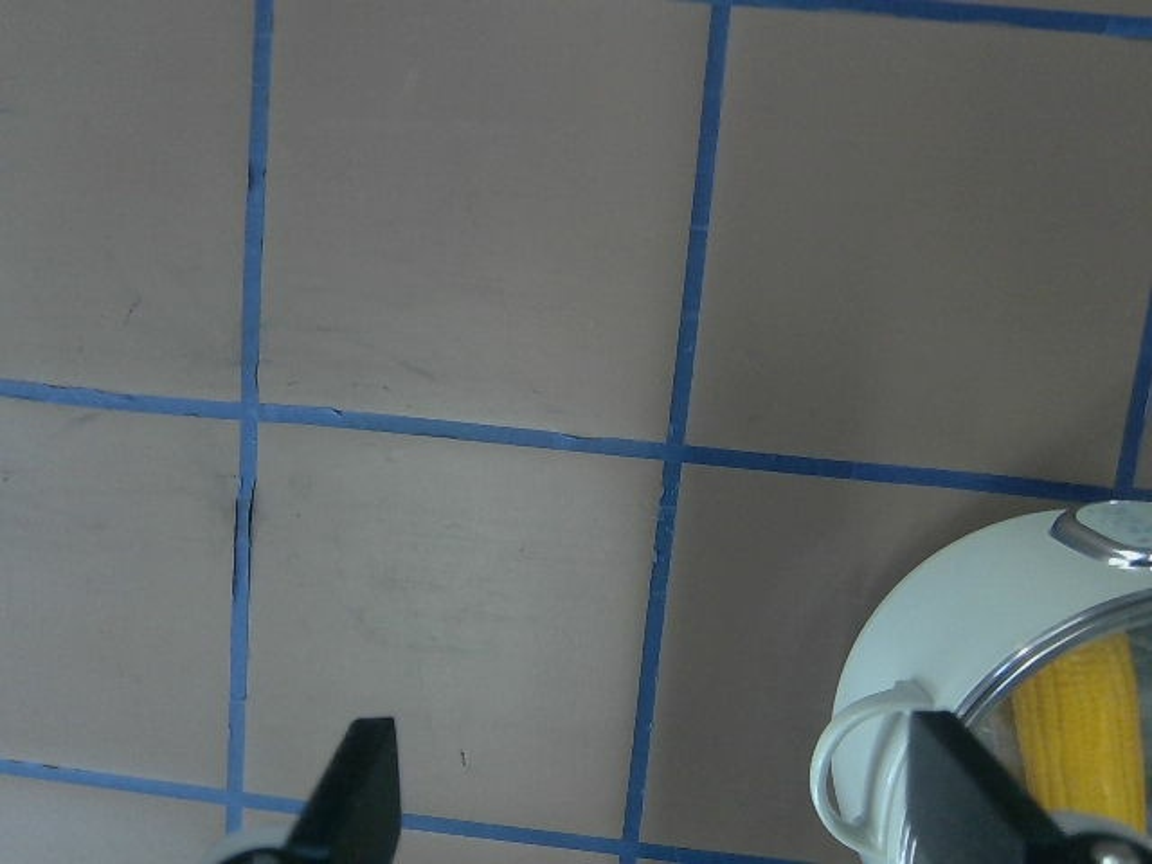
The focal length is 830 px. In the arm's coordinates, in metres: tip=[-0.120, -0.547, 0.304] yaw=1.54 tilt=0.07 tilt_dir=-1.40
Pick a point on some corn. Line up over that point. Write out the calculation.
Corn: pixel (1077, 710)
Going straight down, the gripper lands at: (643, 472)
Gap right in the image ≈ 0.192 m
Gap up in the image ≈ -0.091 m
Image right, in the arm's axes = (cos(yaw), sin(yaw)) = (cos(1.54), sin(1.54)) = (0.031, 1.000)
Image up, in the arm's axes = (-sin(yaw), cos(yaw)) = (-1.000, 0.031)
Move = gap right × image right + gap up × image up = 0.192 × (0.031, 1.000) + (-0.091) × (-1.000, 0.031) = (0.097, 0.189) m
New position = tip + move = (-0.120, -0.547) + (0.097, 0.189) = (-0.023, -0.358) m
Length of the move = √(0.097² + 0.189²) = 0.212 m
Already lined up (within 0.02 m)? 0.212 ≥ 0.02, so no
